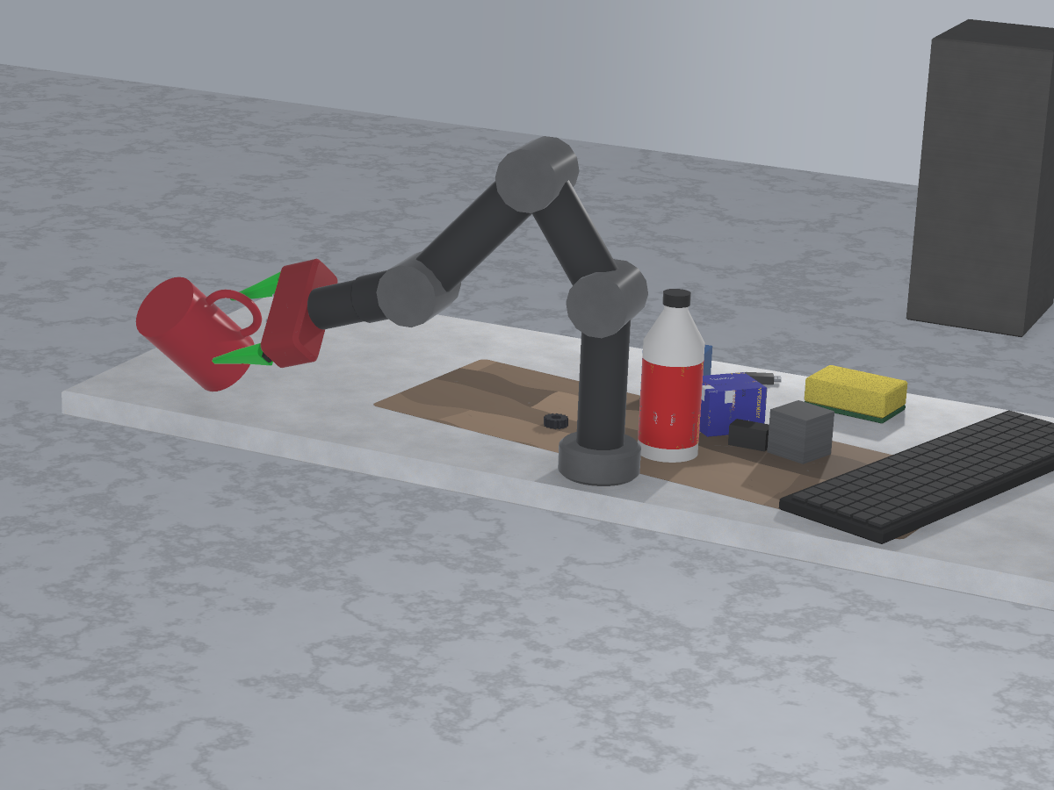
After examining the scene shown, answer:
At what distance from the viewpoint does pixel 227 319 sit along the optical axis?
2660mm

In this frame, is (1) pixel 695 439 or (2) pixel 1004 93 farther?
(2) pixel 1004 93

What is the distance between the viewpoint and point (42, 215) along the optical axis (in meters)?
6.44

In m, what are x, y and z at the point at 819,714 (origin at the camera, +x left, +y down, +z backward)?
(-0.455, 0.496, -3.690)

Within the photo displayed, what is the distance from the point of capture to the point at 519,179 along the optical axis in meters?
2.43

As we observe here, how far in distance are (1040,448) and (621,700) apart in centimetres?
123.7

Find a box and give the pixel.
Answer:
(730, 402)

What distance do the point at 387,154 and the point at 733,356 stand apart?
7.122ft

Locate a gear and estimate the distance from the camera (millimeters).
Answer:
(555,420), 2665 millimeters

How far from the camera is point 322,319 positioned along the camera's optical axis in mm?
2550

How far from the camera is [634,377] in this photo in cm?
286.2

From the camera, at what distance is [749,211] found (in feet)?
22.24

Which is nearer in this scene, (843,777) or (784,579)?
(843,777)

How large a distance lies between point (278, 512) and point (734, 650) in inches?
38.37

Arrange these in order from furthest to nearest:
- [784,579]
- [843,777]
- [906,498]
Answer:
[784,579] → [843,777] → [906,498]

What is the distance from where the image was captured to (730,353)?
17.961 ft

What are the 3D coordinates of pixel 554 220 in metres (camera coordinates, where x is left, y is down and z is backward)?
(-0.028, -0.179, -2.445)

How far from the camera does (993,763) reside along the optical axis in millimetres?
3553

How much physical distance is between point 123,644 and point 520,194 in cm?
165.6
